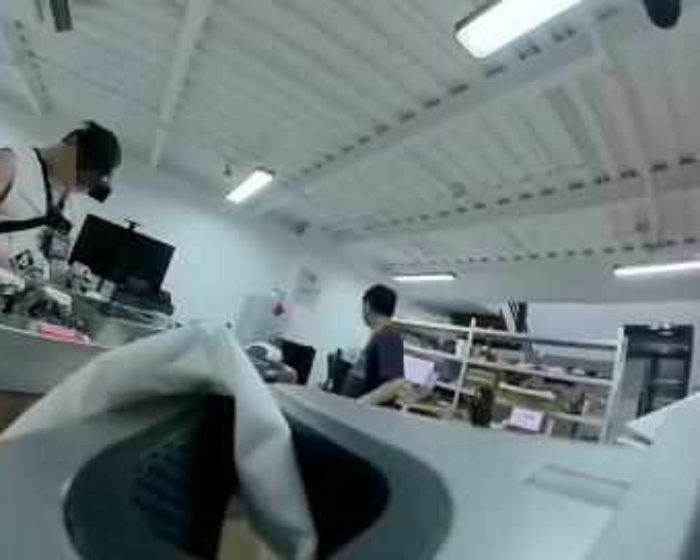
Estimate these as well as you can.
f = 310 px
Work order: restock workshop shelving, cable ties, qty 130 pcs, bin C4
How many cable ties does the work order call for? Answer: The work order calls for 130 pcs of cable ties.
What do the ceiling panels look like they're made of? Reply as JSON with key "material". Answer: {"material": "corrugated metal"}
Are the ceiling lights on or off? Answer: They look switched on
Length of the straight line joining the spot located at <198, 377> and point <75, 445>? Answer: 4.0 cm
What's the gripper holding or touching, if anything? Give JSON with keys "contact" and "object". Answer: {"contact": "appears to be touching", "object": "thin, pale, flexible sheet-like item draped over the dark opening"}
